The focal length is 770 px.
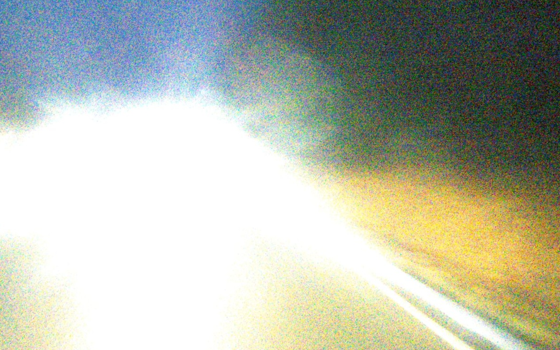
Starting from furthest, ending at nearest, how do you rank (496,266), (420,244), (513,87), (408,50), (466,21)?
(408,50) → (466,21) → (513,87) → (420,244) → (496,266)

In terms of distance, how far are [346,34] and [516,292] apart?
28.5 meters

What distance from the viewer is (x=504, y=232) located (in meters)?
10.9

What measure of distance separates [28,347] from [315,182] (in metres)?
23.8

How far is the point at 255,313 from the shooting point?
745cm

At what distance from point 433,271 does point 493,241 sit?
153 cm

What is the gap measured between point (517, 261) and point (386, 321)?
9.62 feet

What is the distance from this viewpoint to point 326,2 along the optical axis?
49.2 m

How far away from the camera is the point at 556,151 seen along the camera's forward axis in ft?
47.1

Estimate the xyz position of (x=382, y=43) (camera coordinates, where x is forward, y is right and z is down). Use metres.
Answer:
(28.05, 3.74, -4.56)

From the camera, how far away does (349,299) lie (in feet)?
27.8

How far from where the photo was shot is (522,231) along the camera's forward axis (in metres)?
10.5

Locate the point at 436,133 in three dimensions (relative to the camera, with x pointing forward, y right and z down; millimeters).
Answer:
(22933, 4636, -1191)

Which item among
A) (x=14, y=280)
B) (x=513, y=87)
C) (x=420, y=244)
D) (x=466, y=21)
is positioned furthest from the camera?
(x=466, y=21)

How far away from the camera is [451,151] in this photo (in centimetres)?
2052

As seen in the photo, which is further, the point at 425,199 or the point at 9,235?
the point at 425,199

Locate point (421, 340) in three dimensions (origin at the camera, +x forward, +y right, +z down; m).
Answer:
(6.66, 1.21, 1.35)

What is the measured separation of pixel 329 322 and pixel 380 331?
0.59 metres

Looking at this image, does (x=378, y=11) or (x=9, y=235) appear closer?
(x=9, y=235)

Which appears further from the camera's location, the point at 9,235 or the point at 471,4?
the point at 471,4

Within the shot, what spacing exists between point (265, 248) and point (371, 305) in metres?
4.72

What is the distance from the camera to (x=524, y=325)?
22.4ft

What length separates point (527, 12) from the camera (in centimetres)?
1723
